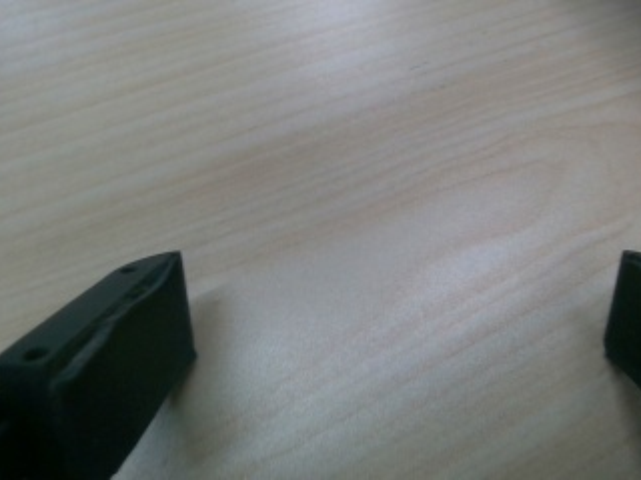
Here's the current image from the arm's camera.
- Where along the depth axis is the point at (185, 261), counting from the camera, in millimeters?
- The point at (185, 261) is at a depth of 107 mm.
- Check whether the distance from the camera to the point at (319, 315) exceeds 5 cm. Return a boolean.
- true
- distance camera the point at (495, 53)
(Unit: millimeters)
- In this image, the depth of the point at (495, 53) is roughly 134 mm.
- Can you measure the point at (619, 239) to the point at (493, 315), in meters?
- From the point at (619, 239) to the point at (493, 315) it is 0.04 m.
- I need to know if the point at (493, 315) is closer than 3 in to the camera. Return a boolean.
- false
